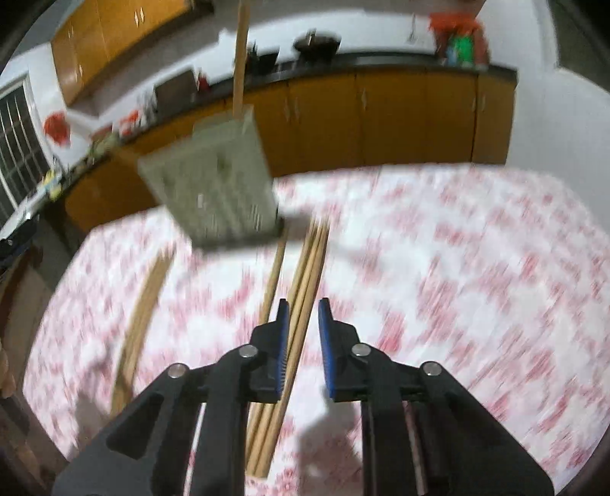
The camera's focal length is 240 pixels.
Check which of point (x=455, y=125) and point (x=114, y=340) is farther from the camera.
=> point (x=455, y=125)
In this picture, how far from the camera is point (x=326, y=439)?
=> 12.6 cm
If you measured from the camera, how much farther would point (x=264, y=114) be than point (x=252, y=387)?
=> 112.1 cm
Along the viewing direction, how far away is point (x=300, y=80)?
=> 103.6 cm
depth of point (x=274, y=74)
=> 107.1 cm
What is the distance between point (x=252, y=387) and point (x=326, y=439), measured point to point?
=> 11.4 cm
Quick check: how far is point (x=300, y=80) from point (x=455, y=125)?
=> 98.7 cm
I need the actual distance from point (x=274, y=74) to point (x=114, y=340), not the on-screen one.
=> 141.5 cm
